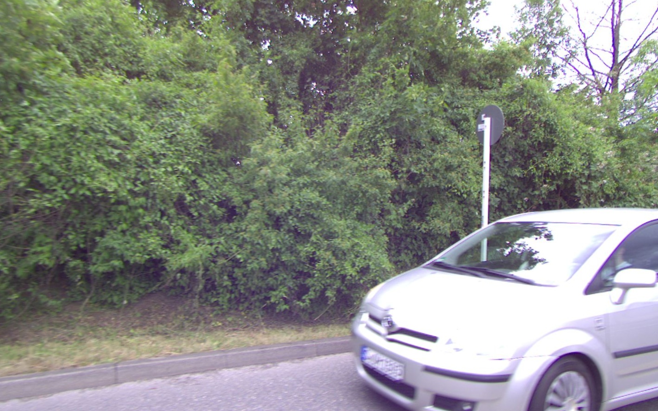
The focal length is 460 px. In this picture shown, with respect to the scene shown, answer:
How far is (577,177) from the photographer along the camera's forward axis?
943 centimetres

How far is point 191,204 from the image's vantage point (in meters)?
6.22

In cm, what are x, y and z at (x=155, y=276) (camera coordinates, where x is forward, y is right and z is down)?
(625, -243, 95)

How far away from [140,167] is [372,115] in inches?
155

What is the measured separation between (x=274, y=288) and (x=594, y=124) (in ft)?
28.1

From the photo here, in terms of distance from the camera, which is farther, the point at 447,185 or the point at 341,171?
the point at 447,185

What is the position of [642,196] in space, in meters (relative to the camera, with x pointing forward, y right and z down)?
(10.32, 6.85, -0.17)

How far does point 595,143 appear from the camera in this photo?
9.11m

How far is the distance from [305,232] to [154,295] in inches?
87.3

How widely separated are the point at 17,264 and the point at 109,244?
927 millimetres

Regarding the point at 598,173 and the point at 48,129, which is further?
the point at 598,173

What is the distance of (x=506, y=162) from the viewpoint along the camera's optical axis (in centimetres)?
941

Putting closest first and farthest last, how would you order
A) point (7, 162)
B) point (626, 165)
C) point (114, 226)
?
point (7, 162) < point (114, 226) < point (626, 165)

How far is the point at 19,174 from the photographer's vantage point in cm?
451

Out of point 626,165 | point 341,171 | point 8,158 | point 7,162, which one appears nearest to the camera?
point 7,162

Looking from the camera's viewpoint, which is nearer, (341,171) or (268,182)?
(268,182)

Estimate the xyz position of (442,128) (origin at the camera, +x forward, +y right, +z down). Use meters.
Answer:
(8.72, 2.12, -1.38)

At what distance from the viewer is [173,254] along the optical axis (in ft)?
18.7

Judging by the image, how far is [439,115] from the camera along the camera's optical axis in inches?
363

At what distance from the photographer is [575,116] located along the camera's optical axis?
10041 mm

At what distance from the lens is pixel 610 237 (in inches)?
194

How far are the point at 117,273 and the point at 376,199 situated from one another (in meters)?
4.31

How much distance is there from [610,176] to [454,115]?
3.88 metres
